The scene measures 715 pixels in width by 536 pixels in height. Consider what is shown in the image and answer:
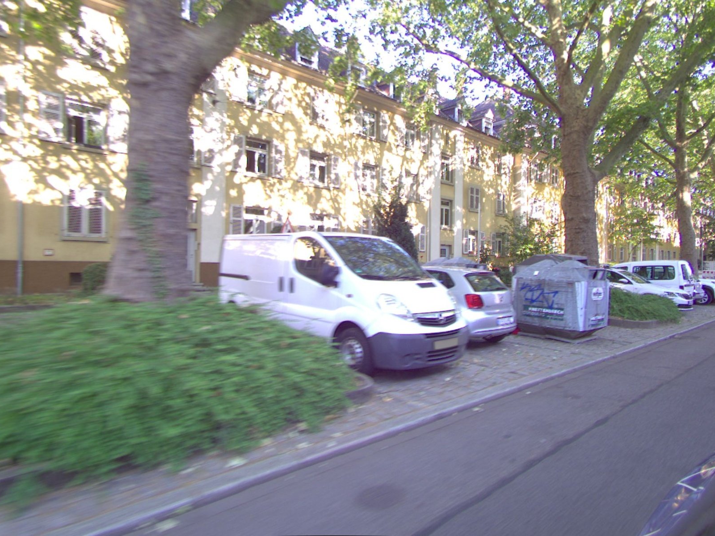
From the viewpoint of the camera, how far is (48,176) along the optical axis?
13858 millimetres

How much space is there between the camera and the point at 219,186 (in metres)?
17.8

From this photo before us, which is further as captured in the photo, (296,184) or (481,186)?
(481,186)

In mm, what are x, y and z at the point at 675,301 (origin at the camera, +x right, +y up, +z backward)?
(9074, -929, -13195)

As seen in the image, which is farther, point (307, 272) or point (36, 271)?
point (36, 271)

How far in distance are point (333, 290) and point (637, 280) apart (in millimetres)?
13355

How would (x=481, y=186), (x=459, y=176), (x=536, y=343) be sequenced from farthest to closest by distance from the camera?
(x=481, y=186), (x=459, y=176), (x=536, y=343)

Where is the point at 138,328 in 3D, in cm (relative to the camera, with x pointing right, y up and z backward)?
(-203, -54, -402)

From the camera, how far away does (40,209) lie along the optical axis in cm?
1375

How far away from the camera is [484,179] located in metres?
31.5

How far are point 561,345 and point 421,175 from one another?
19.3 metres

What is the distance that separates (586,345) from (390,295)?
16.4 feet

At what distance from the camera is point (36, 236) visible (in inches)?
539

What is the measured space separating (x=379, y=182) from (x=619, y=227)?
30806 millimetres

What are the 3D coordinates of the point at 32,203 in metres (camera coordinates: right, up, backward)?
(-10.34, 1.98, -13.60)

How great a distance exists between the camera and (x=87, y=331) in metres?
3.89

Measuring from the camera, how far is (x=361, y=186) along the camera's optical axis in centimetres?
2713

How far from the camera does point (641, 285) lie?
1516cm

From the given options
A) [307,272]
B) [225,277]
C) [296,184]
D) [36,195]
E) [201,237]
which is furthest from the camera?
[296,184]

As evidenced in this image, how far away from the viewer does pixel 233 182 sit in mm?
18356

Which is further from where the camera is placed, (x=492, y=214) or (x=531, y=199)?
(x=531, y=199)

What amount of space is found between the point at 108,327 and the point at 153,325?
386 millimetres

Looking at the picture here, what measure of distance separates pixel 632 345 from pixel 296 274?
6753 mm
